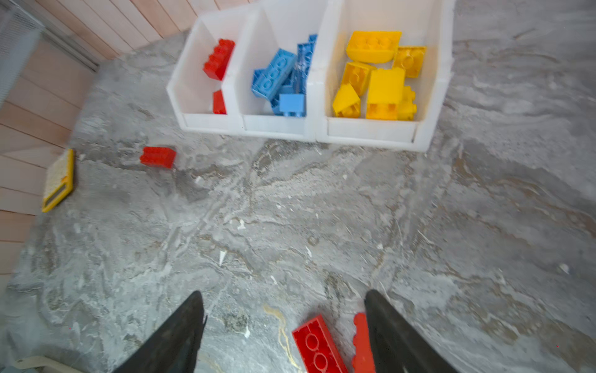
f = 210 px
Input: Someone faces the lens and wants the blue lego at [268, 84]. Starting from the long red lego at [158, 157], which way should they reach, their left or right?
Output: Left.
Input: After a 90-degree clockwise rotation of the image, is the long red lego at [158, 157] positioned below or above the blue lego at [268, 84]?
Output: Above.
